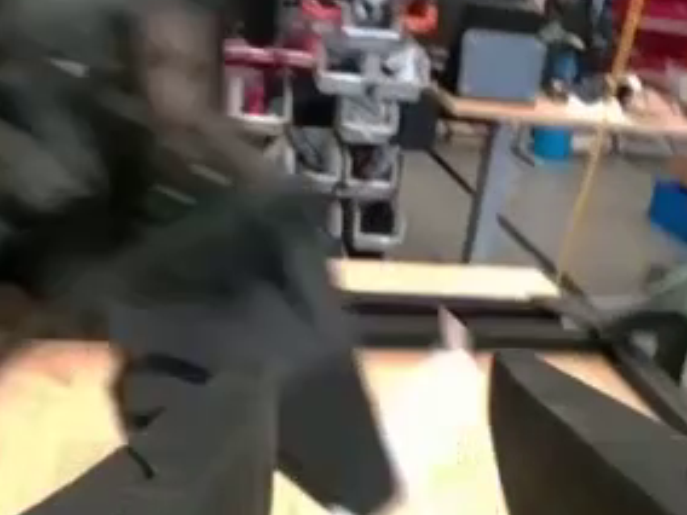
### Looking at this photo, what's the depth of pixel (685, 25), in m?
4.43m

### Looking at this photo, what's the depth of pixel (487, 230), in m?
2.63m

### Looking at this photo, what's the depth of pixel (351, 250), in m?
2.35m

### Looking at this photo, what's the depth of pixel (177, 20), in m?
0.15m

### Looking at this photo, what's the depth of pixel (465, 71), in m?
2.18m

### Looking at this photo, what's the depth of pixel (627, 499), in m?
0.07m

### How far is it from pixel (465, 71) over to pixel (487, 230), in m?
0.64m

